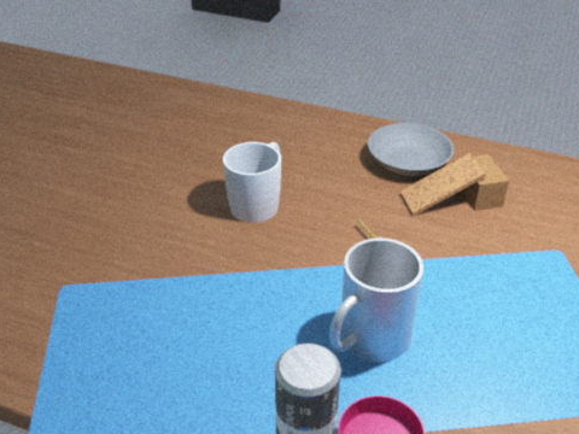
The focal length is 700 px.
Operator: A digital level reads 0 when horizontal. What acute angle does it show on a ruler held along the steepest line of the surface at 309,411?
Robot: 90 deg.
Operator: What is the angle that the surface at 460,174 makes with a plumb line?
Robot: 62 deg.
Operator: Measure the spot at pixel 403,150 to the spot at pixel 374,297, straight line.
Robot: 41.3 centimetres.
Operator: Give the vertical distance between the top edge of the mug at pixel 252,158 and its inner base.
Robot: 7.7 centimetres.
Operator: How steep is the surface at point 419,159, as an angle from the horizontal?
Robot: 0 deg.
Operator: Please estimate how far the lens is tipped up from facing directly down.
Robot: 51 deg.
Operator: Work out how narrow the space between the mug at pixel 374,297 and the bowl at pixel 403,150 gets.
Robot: 23.7 centimetres.
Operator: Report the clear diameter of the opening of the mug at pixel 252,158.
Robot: 6.8 centimetres.
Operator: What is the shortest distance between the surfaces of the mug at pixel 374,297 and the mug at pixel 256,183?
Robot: 18.9 centimetres.
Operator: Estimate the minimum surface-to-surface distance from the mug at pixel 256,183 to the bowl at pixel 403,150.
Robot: 13.1 centimetres.
